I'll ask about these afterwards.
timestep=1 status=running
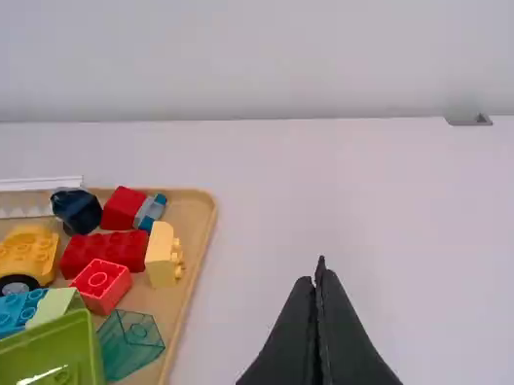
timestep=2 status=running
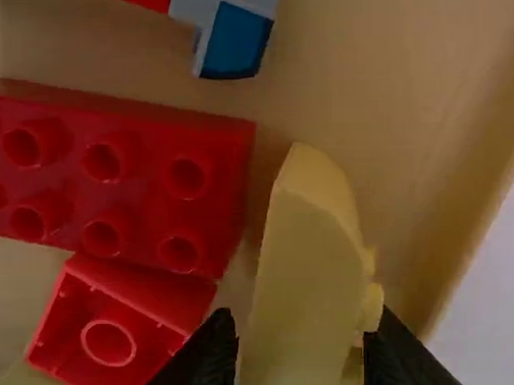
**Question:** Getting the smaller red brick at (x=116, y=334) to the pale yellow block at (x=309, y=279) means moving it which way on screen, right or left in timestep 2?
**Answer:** Right.

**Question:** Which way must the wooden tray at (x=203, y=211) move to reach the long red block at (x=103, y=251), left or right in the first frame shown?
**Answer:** Left.

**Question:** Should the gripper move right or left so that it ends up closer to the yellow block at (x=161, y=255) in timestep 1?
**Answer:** Left.

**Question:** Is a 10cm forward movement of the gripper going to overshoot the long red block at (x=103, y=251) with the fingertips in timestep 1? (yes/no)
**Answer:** No.

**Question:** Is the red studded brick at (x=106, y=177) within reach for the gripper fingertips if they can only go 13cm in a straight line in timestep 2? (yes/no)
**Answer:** Yes.

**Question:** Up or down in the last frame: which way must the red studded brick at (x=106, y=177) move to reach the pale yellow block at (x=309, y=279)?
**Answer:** Down.

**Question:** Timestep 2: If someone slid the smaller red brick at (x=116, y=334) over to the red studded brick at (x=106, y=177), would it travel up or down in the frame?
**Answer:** Up.

